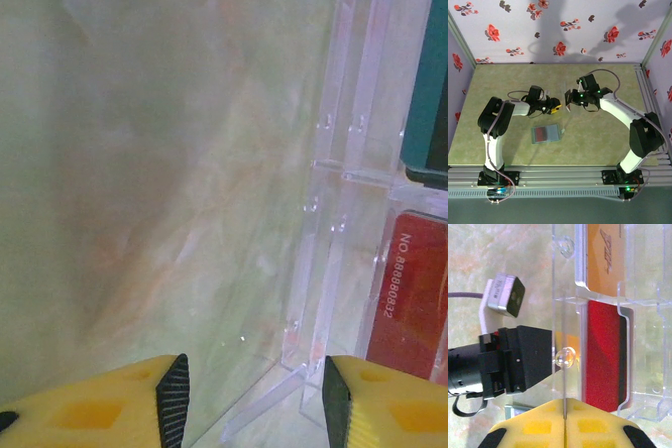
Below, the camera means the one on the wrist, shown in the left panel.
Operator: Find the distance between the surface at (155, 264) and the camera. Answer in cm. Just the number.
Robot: 10.3
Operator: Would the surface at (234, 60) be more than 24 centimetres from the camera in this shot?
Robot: Nope
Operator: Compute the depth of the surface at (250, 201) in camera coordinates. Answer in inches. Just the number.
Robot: 5.3
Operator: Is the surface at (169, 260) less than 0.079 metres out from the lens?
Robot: Nope
